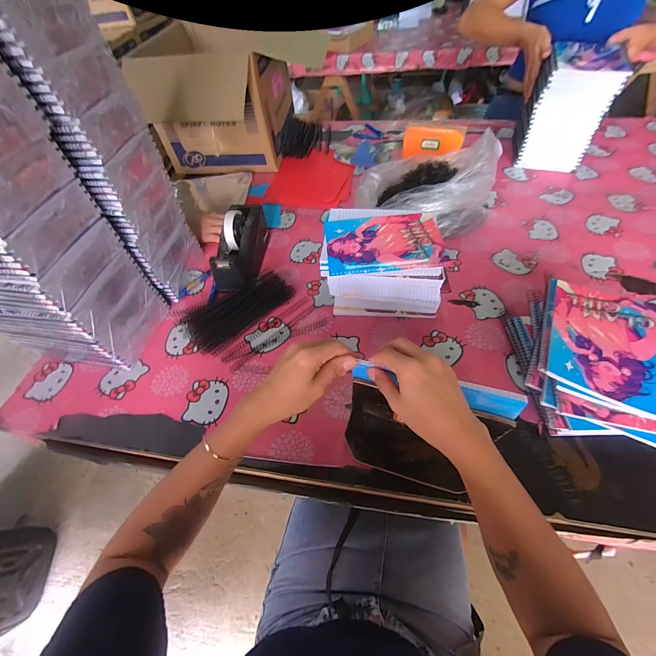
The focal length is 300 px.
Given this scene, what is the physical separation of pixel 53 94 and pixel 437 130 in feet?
2.79

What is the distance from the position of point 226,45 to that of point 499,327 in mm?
1367

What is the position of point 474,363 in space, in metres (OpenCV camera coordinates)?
(0.258, 0.063, 0.536)

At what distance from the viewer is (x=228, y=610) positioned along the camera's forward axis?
1.05 metres

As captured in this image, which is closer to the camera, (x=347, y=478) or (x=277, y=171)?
(x=347, y=478)

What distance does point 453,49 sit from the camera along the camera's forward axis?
5.710 feet

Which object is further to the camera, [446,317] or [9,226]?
[446,317]

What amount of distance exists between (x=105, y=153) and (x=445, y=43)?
222.6 cm

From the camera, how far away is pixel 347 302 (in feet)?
1.99

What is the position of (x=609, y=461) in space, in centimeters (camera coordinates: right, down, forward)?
(40.1, 19.1, 43.4)

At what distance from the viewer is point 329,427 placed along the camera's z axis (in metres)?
0.49

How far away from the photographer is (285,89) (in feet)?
3.53

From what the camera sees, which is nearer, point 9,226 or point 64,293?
point 9,226

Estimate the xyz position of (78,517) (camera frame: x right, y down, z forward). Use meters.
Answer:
(-1.028, 0.779, 1.254)

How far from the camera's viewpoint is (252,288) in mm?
651

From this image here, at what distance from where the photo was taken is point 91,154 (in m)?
0.45

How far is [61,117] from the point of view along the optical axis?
407mm

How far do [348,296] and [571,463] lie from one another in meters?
0.42

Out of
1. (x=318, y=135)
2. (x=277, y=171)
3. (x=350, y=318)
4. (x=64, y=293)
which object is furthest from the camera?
(x=318, y=135)

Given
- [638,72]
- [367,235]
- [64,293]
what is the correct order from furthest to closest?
[638,72]
[367,235]
[64,293]

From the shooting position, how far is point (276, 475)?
46.8 centimetres

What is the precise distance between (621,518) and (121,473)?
165.9cm

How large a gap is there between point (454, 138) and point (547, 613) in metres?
0.99
